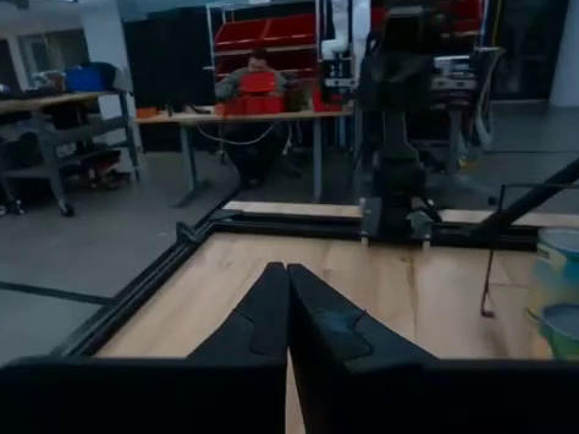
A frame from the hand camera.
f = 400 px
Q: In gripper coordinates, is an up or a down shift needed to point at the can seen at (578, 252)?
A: Down.
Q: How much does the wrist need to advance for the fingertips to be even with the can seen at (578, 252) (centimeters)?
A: 24.8 centimeters.
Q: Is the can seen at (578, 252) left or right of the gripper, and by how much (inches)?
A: 11.8 inches right.
